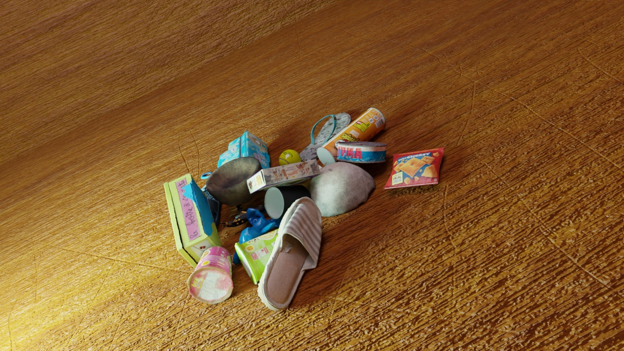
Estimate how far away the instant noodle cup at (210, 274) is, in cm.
101.2
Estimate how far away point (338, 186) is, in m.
1.089
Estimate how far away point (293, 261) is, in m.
0.918
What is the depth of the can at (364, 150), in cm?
117.3
